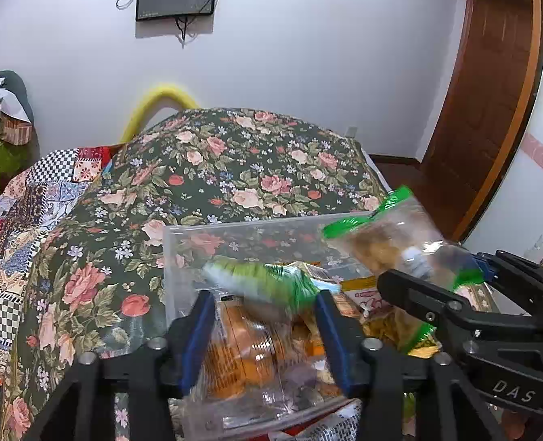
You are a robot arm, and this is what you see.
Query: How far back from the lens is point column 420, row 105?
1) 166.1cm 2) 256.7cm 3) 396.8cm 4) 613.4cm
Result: 1) 166.1cm
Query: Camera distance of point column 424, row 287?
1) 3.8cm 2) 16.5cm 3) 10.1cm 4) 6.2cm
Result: 3) 10.1cm
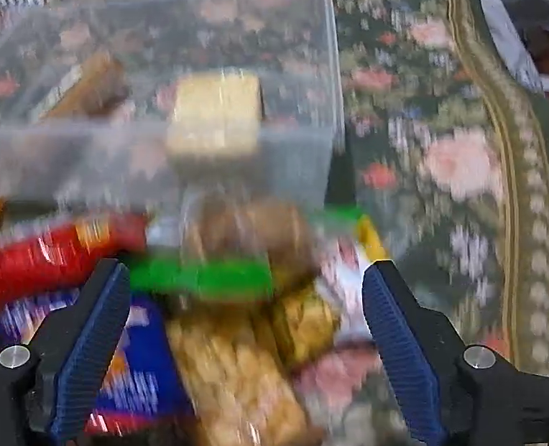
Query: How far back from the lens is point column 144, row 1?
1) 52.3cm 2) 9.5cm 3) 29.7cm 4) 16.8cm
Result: 3) 29.7cm
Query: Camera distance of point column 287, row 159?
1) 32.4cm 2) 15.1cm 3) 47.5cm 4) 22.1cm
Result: 4) 22.1cm
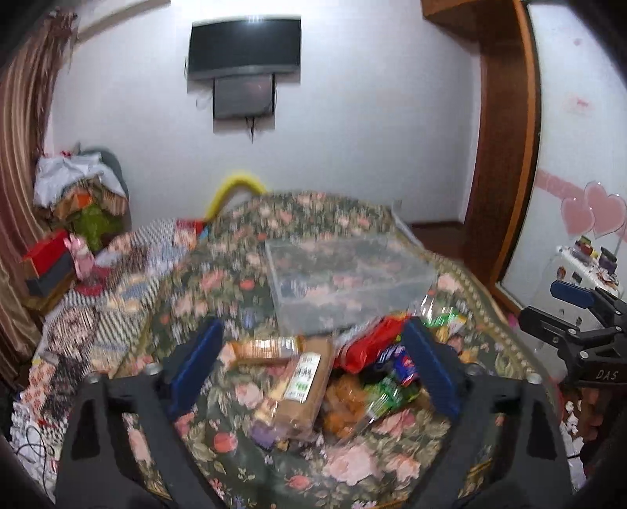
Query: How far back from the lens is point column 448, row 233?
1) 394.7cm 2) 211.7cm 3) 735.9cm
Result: 2) 211.7cm
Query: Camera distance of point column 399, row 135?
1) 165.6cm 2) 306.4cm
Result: 1) 165.6cm
